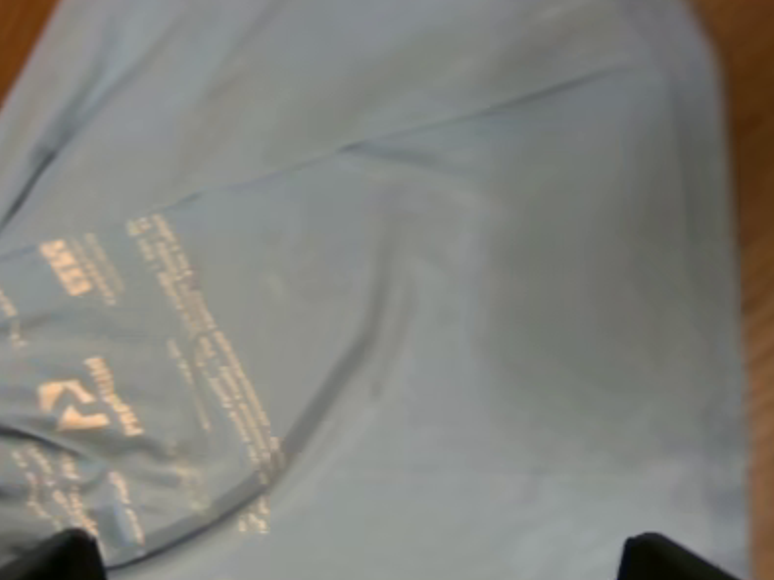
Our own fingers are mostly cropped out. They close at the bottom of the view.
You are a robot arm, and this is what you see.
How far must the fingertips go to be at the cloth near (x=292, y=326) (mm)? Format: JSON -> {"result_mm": 231}
